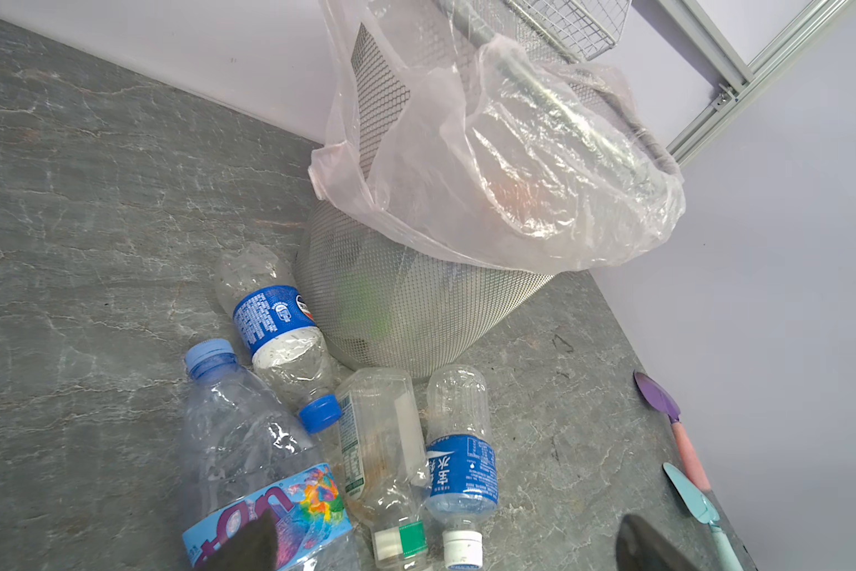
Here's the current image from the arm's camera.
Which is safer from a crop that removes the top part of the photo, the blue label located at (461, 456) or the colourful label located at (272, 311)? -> the blue label
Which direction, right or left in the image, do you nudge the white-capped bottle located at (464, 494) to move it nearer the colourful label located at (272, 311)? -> left
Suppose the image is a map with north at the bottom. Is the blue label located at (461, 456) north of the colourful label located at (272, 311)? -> yes
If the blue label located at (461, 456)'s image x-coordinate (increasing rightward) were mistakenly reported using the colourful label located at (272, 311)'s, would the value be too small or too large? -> too small
